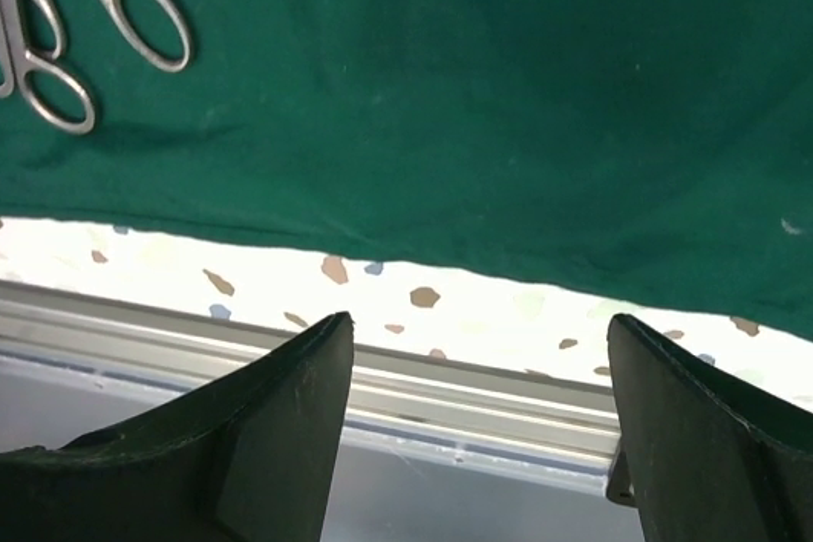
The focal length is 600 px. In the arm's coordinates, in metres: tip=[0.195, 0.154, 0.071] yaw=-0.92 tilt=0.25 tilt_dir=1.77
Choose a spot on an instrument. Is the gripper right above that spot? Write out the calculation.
Instrument: at (22, 62)
Spot straight below the gripper: (523, 181)
Error right in the image ≈ -0.169 m
Error up in the image ≈ 0.026 m
Image right, in the arm's axes = (cos(yaw), sin(yaw)) = (cos(-0.92), sin(-0.92)) = (0.606, -0.796)
Image up, in the arm's axes = (-sin(yaw), cos(yaw)) = (0.796, 0.606)
Move = error right × image right + error up × image up = -0.169 × (0.606, -0.796) + 0.026 × (0.796, 0.606) = (-0.082, 0.150) m
Goal = tip + move = (0.195, 0.154) + (-0.082, 0.150) = (0.113, 0.304) m
Distance to move = √((-0.082)² + 0.150²) = 0.171 m
Lined up (within 0.02 m)? 0.171 ≥ 0.02, so no
